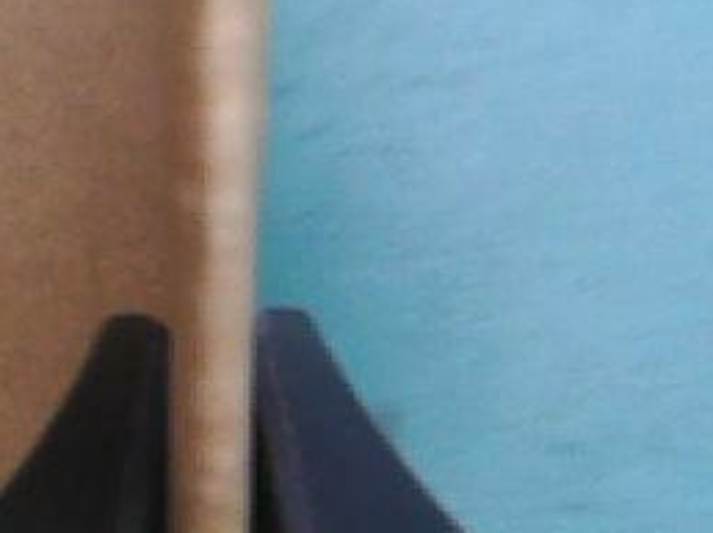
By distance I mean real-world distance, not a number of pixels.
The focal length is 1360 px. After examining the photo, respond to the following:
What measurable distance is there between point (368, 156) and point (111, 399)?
203mm

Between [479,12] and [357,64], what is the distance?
0.095 ft

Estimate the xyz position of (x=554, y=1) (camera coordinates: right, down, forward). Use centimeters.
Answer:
(4.3, -5.8, 30.1)

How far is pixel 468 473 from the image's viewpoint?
0.31m

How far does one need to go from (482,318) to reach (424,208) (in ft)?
0.09

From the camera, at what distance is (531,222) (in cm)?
30.5

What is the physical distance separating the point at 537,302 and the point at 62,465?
0.22 m

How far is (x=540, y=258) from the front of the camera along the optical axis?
0.31 m

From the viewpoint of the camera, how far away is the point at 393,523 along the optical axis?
0.09 metres

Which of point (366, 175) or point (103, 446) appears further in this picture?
point (366, 175)

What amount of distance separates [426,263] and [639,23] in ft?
0.23

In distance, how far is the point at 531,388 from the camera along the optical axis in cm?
30.8

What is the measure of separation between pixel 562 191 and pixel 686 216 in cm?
2.7

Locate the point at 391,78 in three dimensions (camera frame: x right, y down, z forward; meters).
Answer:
(0.008, -0.041, 0.299)

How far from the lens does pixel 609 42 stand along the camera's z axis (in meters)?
0.30

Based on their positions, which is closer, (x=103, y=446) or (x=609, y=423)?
(x=103, y=446)

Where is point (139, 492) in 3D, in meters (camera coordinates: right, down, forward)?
(-0.014, 0.015, 0.091)

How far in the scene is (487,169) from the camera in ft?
0.99

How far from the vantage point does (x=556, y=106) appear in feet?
0.99

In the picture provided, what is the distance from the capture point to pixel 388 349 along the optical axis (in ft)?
1.00
